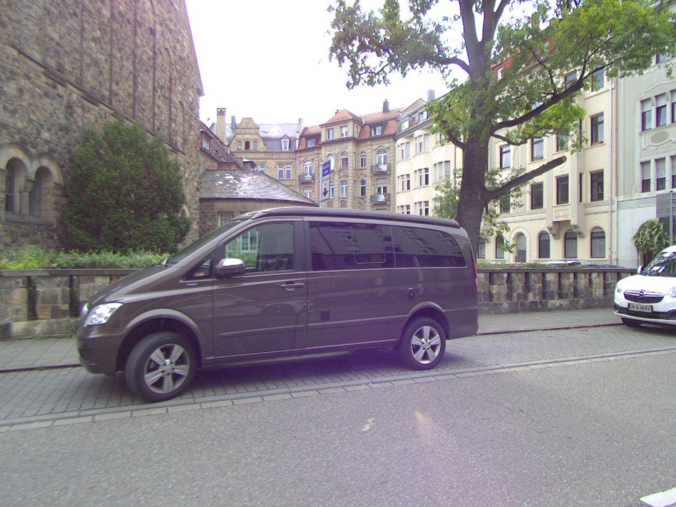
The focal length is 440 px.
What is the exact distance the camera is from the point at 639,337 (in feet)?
26.3

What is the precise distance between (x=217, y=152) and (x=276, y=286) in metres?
34.8

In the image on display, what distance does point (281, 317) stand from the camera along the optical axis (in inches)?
193

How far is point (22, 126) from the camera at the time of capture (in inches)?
483

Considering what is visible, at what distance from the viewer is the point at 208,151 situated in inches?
1397

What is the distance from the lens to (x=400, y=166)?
5129 centimetres

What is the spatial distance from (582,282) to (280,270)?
10.2m

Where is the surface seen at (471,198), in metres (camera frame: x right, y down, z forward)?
(4.93, -1.93, 16.10)

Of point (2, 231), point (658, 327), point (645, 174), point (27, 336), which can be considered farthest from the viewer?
point (645, 174)

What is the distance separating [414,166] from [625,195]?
24.0m

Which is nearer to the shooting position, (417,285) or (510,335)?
(417,285)

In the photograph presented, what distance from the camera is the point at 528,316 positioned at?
10.1 m

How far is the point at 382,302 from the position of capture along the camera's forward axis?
534 cm

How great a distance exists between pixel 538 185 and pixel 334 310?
35691 mm

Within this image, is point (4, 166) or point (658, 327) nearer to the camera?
point (658, 327)

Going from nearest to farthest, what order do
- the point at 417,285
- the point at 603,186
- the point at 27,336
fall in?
1. the point at 417,285
2. the point at 27,336
3. the point at 603,186

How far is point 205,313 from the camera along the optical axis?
457 centimetres

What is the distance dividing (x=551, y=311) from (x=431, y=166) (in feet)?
120

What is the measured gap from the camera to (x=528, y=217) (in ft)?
112

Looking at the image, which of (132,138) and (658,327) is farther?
(132,138)

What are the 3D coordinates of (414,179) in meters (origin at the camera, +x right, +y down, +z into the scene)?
(8.47, -7.89, 48.35)

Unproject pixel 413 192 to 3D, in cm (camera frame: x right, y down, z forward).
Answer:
(842, -643, 4861)

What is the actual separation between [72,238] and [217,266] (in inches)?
463
